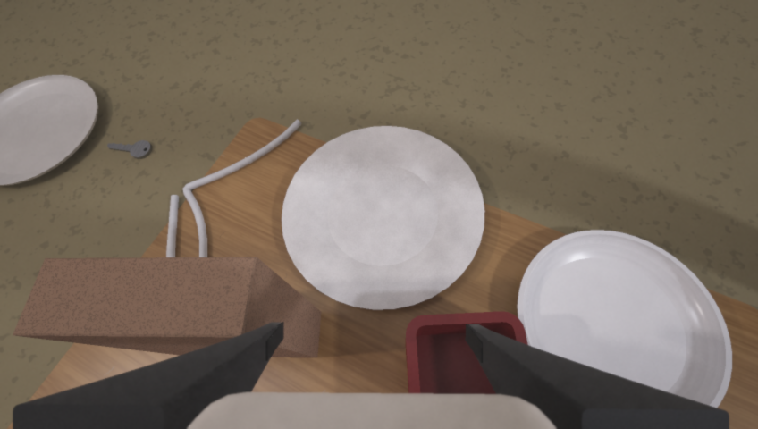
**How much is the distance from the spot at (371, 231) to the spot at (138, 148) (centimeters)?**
25.7 centimeters

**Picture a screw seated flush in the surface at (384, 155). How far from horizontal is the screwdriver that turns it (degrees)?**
65 degrees

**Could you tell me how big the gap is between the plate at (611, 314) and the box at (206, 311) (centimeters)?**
14.8 centimeters

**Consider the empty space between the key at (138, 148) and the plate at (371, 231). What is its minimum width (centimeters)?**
16.3 centimeters

